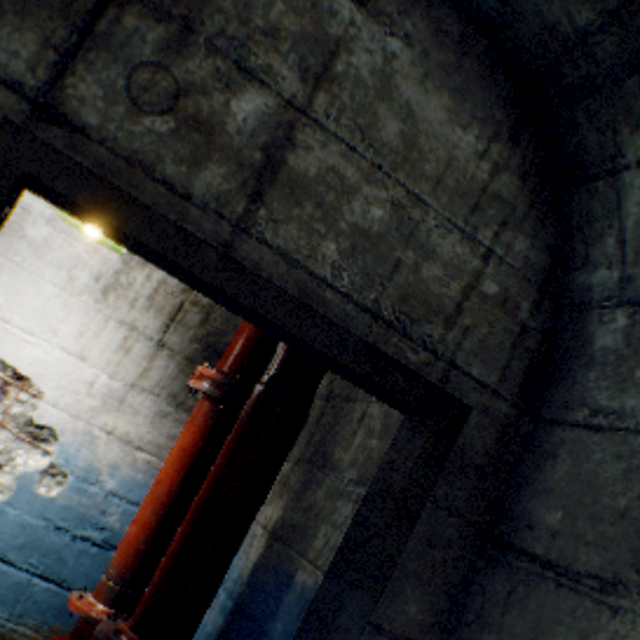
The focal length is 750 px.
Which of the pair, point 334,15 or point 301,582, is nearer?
point 334,15

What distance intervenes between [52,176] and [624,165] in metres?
1.30

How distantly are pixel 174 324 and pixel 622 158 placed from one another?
361cm

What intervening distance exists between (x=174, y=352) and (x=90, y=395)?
601 mm

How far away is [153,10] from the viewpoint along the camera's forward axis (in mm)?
1725

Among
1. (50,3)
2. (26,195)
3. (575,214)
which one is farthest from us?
(26,195)

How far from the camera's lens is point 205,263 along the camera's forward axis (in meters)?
1.69

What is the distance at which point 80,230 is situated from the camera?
4.29 m

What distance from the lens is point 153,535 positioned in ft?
13.8

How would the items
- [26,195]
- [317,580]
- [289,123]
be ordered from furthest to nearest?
[26,195] > [317,580] > [289,123]

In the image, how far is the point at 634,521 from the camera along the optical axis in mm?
1519

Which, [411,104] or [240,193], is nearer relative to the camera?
[240,193]

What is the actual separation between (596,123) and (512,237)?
340 mm

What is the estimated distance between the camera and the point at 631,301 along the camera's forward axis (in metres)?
1.79

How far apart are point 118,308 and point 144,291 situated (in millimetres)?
195

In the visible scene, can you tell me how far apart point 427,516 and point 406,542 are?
0.32 ft

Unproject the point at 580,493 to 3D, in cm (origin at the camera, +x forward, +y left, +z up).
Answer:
(170, -61, -41)

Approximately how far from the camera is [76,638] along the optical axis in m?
4.09

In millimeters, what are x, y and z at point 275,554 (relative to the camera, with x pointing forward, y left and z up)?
(3091, 186, -1000)

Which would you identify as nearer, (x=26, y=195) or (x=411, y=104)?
(x=411, y=104)

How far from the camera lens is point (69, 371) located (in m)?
4.79

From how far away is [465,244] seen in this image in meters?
1.95

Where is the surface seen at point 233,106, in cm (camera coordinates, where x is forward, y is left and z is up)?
(177, 20, 48)
